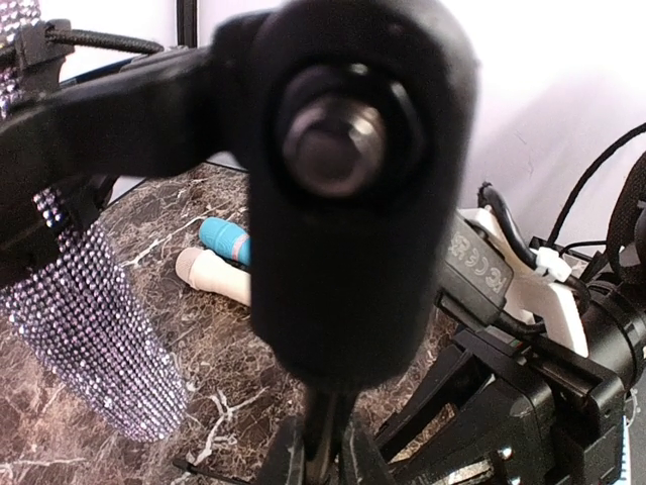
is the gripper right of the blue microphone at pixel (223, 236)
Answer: yes
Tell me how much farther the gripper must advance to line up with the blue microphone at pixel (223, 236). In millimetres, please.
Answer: 329 millimetres
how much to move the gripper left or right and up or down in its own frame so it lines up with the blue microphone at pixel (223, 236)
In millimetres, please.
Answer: 118 millimetres to the left, 78 millimetres down
